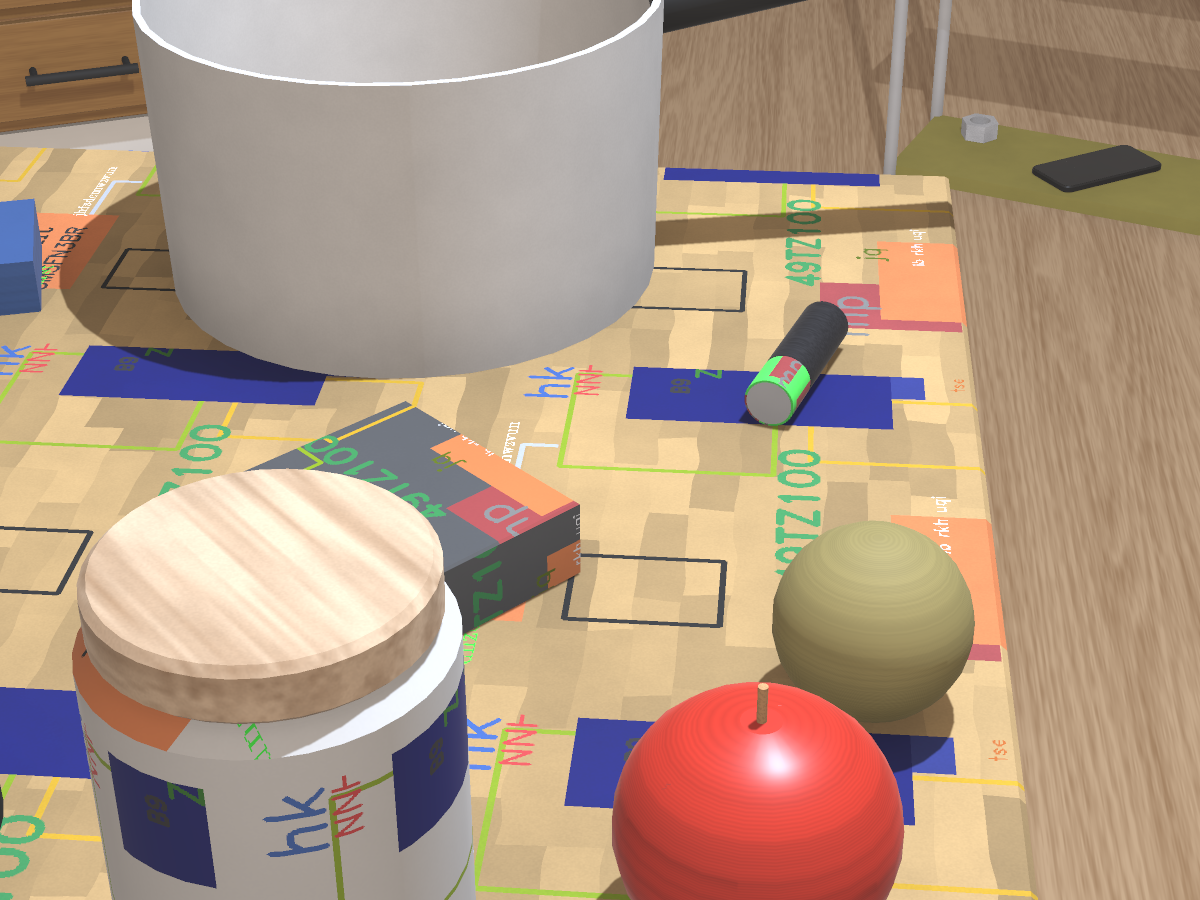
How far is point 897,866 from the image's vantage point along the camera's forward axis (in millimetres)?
500

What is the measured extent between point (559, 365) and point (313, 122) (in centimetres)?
13.1

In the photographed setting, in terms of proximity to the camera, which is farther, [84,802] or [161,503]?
[84,802]

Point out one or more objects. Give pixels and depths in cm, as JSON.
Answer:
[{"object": "jar", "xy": [275, 695], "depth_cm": 41.9}]

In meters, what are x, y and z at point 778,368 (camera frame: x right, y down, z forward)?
(0.063, -0.029, 0.734)

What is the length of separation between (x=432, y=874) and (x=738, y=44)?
245.4 centimetres

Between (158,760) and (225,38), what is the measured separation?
0.493 m

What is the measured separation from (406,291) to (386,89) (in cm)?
7.8

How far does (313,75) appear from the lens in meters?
0.894

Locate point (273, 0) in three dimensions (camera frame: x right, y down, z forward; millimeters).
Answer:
(-136, -187, 869)

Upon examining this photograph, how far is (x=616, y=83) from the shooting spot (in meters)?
0.749

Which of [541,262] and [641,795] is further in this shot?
[541,262]

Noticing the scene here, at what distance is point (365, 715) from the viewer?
1.413ft

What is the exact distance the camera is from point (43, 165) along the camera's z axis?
0.934 metres

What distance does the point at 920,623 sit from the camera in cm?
56.2

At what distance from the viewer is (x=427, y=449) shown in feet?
2.205

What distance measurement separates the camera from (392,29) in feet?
2.941
